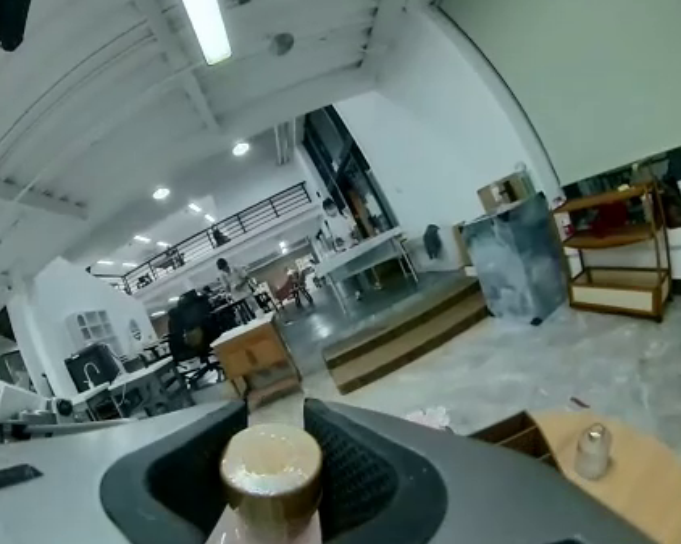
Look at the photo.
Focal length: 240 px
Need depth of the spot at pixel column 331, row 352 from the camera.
roughly 2.30 meters
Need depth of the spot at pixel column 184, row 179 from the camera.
roughly 4.10 meters
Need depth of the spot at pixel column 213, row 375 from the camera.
roughly 2.62 meters
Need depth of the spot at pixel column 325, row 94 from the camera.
roughly 2.55 meters
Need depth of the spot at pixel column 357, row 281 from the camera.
roughly 4.01 meters
